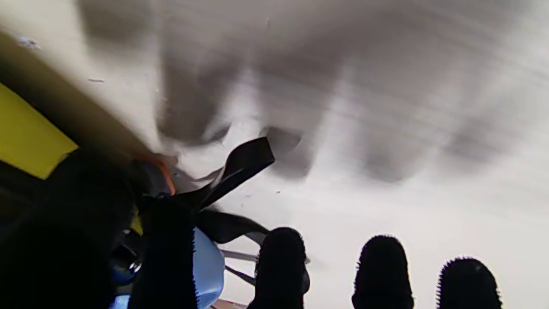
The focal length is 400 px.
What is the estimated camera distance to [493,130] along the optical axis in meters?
0.12

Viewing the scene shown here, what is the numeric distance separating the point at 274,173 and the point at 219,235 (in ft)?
0.28

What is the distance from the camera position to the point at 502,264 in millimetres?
226

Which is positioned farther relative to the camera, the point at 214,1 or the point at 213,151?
the point at 213,151

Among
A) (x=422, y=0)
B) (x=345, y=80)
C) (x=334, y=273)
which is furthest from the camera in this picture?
(x=334, y=273)

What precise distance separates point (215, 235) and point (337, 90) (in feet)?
0.51

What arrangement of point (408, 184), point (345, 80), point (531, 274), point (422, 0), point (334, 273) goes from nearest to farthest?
point (422, 0)
point (345, 80)
point (408, 184)
point (531, 274)
point (334, 273)

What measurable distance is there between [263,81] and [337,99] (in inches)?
0.92

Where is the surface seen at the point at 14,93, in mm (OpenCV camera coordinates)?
(-93, -22, 144)

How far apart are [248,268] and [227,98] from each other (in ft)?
0.69

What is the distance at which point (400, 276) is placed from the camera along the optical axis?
125 mm

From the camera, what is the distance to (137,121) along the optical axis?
0.16 metres

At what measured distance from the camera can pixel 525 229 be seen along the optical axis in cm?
18.0

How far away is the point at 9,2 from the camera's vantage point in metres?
0.11

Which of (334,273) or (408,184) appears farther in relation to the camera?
(334,273)

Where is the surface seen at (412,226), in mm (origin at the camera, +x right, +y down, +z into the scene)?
(71, 37, 204)

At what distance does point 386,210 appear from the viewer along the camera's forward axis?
19.1 centimetres

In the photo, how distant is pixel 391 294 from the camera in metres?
0.12

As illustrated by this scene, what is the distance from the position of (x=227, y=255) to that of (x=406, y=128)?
0.20m

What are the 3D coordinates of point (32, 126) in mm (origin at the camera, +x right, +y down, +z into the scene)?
(-81, -9, 135)

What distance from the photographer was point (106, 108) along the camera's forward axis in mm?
156

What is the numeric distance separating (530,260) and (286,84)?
0.18 metres
